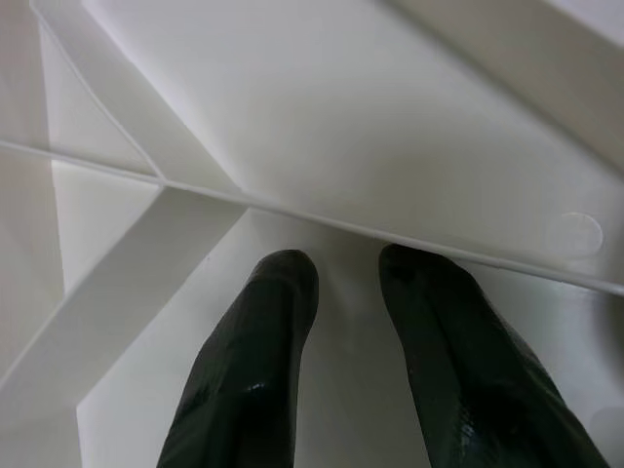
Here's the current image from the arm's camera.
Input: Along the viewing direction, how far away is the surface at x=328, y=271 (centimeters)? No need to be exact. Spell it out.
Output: eleven centimetres
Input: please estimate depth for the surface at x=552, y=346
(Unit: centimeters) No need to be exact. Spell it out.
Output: nine centimetres
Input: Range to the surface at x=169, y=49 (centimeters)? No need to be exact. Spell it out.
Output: thirteen centimetres
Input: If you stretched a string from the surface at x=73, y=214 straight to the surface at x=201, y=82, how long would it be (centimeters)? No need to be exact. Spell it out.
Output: six centimetres
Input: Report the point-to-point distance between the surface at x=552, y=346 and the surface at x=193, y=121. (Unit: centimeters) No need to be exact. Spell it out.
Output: eleven centimetres
